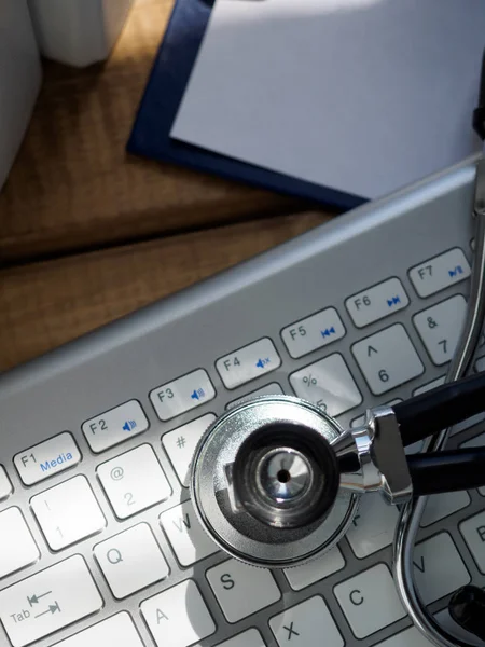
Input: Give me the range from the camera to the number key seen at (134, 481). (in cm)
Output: 30.1
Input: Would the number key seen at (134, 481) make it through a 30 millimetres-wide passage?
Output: yes
